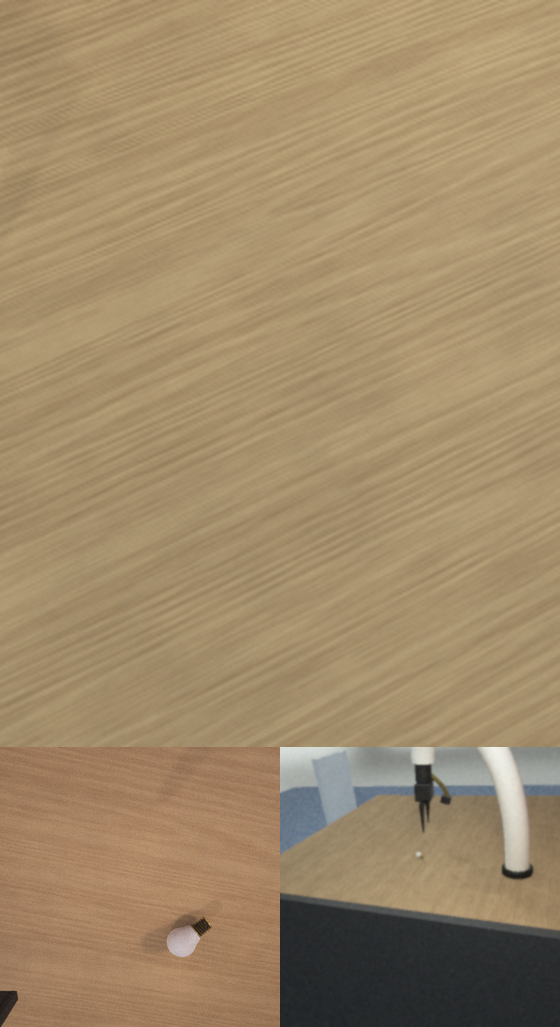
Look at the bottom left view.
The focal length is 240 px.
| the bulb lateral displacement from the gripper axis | Right 3.0 cm. |
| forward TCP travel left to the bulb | 8.2 cm. |
